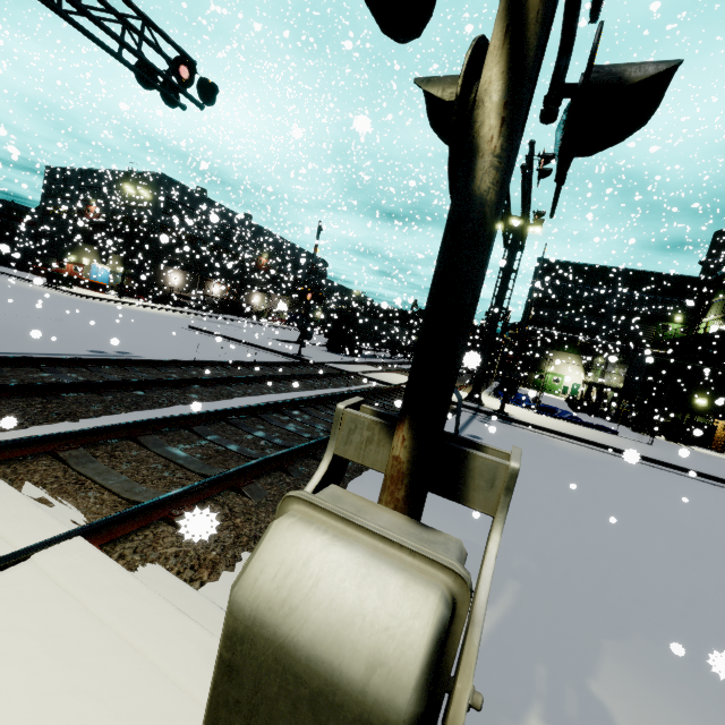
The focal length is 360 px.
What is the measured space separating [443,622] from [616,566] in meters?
6.17

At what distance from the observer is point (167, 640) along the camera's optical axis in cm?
236

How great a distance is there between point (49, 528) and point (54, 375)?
6334 mm

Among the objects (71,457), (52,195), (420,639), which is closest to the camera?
(420,639)

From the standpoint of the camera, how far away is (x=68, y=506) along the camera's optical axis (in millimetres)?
3768

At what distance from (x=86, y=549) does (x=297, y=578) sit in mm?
3030

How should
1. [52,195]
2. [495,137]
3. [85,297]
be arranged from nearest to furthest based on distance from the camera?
1. [495,137]
2. [85,297]
3. [52,195]

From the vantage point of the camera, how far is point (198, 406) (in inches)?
201

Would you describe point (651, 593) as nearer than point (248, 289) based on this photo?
Yes

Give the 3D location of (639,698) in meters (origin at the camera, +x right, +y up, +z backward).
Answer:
(2.38, -2.89, -3.12)

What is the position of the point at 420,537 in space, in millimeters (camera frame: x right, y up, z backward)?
(189, -566, -1172)

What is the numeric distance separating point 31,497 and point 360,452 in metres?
4.24

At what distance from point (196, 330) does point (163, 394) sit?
16.6 m

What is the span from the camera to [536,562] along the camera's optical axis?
16.2 ft

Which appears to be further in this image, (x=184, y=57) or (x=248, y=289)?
(x=248, y=289)

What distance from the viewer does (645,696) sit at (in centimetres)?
315

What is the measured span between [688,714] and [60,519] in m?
5.92

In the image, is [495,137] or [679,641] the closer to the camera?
[495,137]

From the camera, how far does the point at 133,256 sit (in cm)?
4291

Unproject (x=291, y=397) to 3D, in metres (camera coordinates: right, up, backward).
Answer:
(-2.22, -1.09, -11.39)

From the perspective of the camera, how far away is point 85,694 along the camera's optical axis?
1983mm

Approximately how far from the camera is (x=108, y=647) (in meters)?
2.27

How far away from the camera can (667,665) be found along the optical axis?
3594 mm
